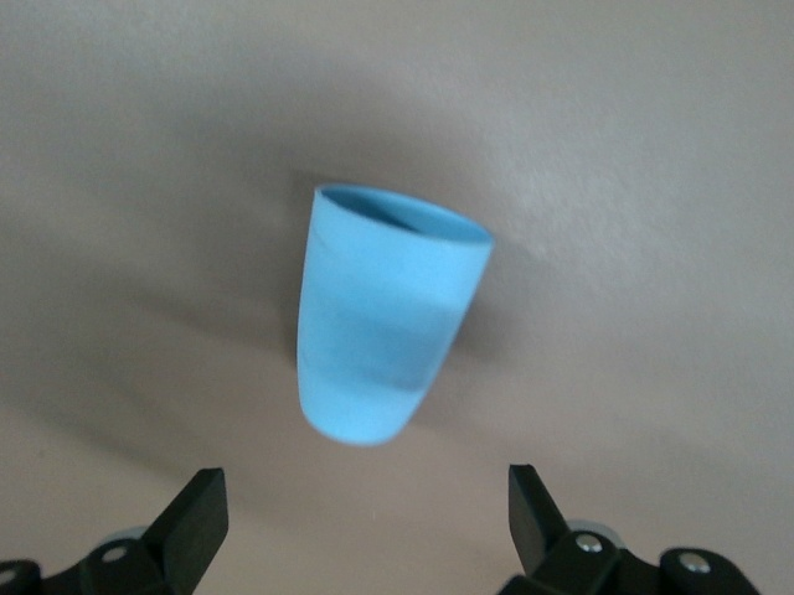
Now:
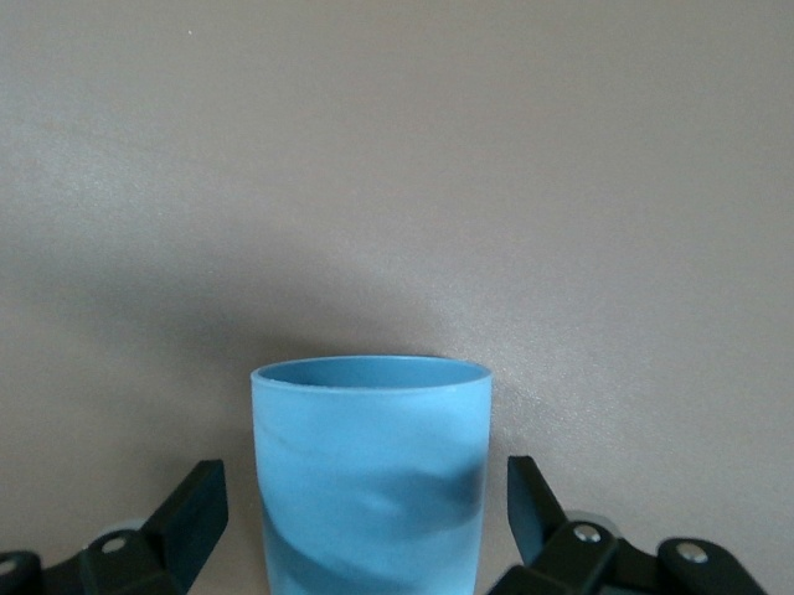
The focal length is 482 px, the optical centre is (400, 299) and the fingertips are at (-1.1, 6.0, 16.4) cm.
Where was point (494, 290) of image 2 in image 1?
[541, 124]
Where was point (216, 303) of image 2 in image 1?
[301, 135]
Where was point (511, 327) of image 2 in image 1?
[554, 157]
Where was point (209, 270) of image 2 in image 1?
[293, 106]
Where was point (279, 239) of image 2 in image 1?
[352, 77]
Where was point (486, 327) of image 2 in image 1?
[531, 157]
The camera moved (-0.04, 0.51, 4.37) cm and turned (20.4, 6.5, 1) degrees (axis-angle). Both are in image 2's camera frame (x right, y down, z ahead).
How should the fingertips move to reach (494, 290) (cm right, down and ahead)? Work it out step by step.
In image 1: (541, 124)
Lens distortion: small, but the parallax is too slight for a reliable depth
Depth by eye ~ 19.9 cm
Right of the camera = (x - centre x) * depth / focal length = (494 - 400) * 19.9 / 482 = 3.9 cm
Down from the camera = (y - centre y) * depth / focal length = (290 - 299) * 19.9 / 482 = -0.4 cm
Offset = (right, down, depth) - fingertips = (3.9, -0.4, 19.9) - (-1.1, 6.0, 16.4) = (5.0, -6.4, 3.5) cm
Between the fingers? no
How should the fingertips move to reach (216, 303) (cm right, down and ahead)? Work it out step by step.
In image 1: (301, 135)
Lens distortion: small
Corrected for the turn = (301, 135) rotated by (-20.4, -6.5, -1) degrees = (248, 313)
Shift in x = 248 - 216 = 32 px
Pixels from centre = 248 - 400 = -152 px
Depth = (focal length * move right - pixels from centre * move ahead) / shift = (482 * (-0.04) - (-152) * 4.37) / 32 = (-19.28 - (-664.24)) / 32 = 644.96 / 32 = 20.2 cm
Right of the camera = (x - centre x) * depth / focal length = (216 - 400) * 20.2 / 482 = -7.7 cm
Down from the camera = (y - centre y) * depth / focal length = (303 - 299) * 20.2 / 482 = 0.2 cm
Offset = (right, down, depth) - fingertips = (-7.7, 0.2, 20.2) - (-1.1, 6.0, 16.4) = (-6.6, -5.8, 3.8) cm
Between the fingers? no
